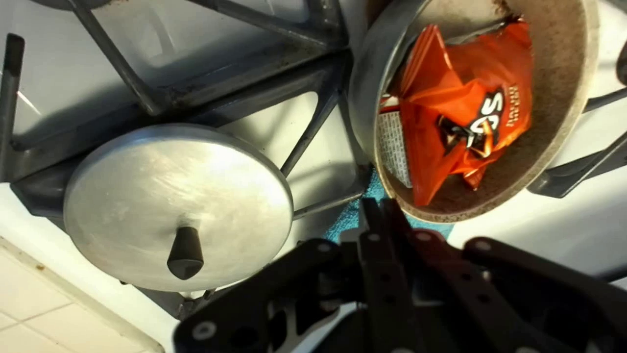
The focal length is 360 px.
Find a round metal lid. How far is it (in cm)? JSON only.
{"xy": [147, 196], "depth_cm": 23.5}
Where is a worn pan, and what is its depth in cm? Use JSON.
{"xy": [580, 83], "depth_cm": 23.7}
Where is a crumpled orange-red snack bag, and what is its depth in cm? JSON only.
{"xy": [507, 63], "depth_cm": 20.6}
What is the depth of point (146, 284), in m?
0.287
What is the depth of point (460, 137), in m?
0.203
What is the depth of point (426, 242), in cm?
12.4
